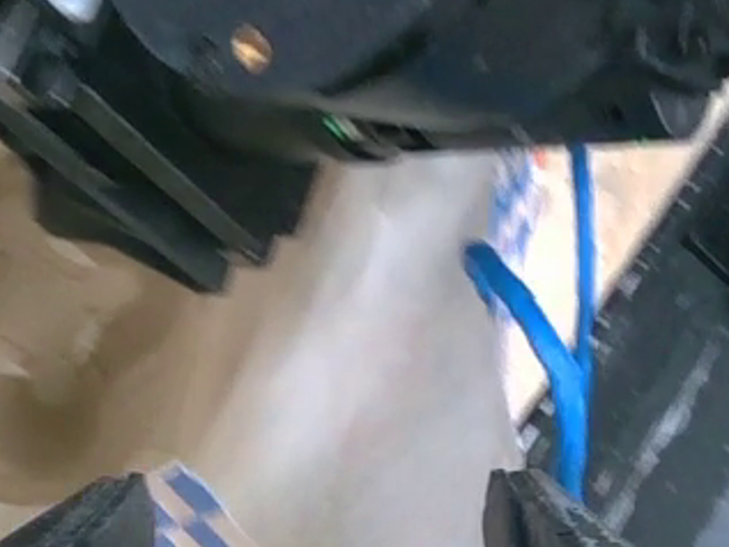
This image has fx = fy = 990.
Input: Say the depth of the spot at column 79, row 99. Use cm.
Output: roughly 20.1 cm
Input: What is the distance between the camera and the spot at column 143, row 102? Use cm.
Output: roughly 20.9 cm
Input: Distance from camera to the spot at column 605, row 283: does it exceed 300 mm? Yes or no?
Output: yes
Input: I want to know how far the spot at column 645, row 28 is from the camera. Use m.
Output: roughly 0.143 m
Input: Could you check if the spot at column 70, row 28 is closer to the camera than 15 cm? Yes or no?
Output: no
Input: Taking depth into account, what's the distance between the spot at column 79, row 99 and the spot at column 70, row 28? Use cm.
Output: roughly 1.4 cm
